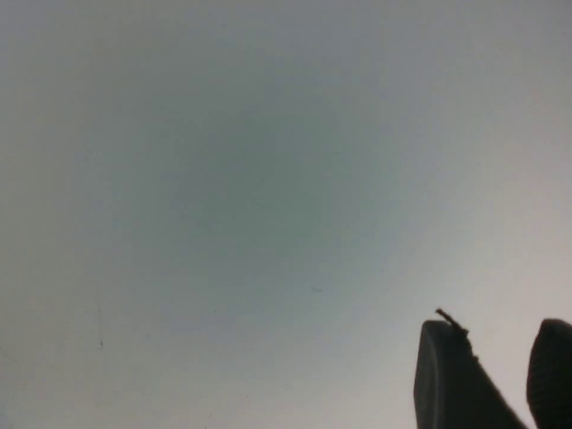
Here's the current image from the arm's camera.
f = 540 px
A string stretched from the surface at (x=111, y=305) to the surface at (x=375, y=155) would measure 35 centimeters.
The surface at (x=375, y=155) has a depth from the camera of 62 centimeters.
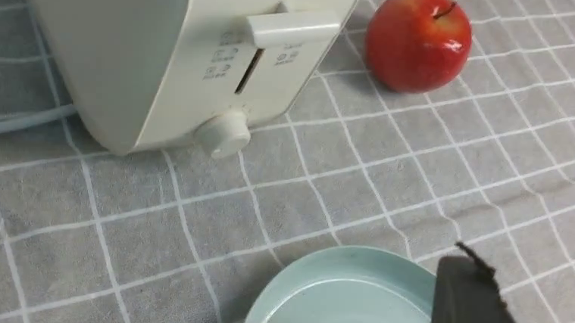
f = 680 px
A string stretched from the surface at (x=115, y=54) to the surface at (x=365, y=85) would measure 25 centimeters.
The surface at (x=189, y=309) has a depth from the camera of 38 centimeters.
